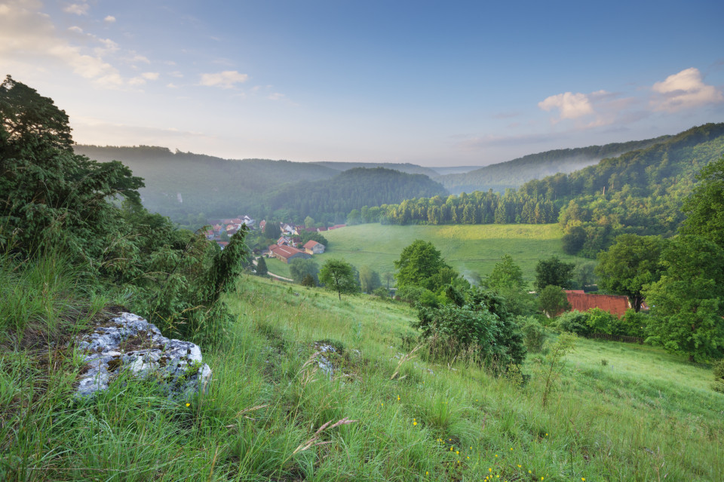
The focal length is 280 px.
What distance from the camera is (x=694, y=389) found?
1419cm

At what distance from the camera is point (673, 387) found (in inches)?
544

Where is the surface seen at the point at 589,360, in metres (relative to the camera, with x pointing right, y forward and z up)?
(14.62, 17.95, -7.71)

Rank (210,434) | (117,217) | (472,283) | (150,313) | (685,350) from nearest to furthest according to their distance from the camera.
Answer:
1. (210,434)
2. (150,313)
3. (117,217)
4. (685,350)
5. (472,283)

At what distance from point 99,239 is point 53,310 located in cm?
293

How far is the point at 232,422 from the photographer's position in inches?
87.6

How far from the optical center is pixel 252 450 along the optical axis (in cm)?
184

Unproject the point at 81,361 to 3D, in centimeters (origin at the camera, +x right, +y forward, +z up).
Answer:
(-208, 207, -89)

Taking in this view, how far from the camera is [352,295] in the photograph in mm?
39062

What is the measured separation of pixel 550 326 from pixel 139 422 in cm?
3986

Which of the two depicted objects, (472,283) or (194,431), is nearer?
(194,431)

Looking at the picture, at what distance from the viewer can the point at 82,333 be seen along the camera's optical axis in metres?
2.69

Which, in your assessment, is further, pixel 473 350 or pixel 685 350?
pixel 685 350

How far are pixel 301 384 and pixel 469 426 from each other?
6.30 feet

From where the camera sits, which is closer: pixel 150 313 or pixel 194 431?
pixel 194 431

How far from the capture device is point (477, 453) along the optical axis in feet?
9.01

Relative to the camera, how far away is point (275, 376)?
340 centimetres

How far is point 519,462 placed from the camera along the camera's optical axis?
8.93ft

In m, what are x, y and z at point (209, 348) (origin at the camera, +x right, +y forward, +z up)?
(-1.97, 3.60, -1.38)

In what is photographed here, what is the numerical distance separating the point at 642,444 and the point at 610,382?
515 inches

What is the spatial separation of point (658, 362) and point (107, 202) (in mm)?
35036

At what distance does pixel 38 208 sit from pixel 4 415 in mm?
4229

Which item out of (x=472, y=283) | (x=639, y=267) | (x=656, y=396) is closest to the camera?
(x=656, y=396)
